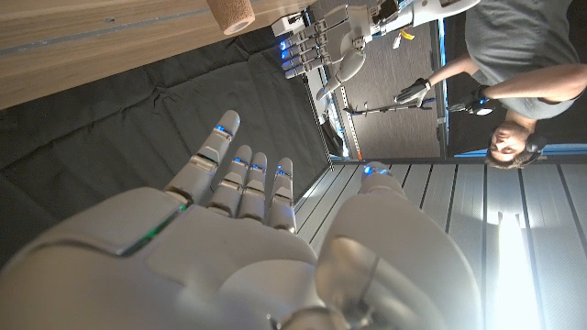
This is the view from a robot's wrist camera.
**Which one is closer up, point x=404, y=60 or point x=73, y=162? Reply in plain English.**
The closer one is point x=73, y=162.

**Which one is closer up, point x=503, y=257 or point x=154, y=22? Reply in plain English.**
The closer one is point x=154, y=22.

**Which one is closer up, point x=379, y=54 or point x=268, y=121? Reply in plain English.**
The closer one is point x=268, y=121.

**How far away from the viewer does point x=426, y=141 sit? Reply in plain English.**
That's 2.16 m.

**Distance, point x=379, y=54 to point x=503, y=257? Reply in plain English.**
1.69 m or so.

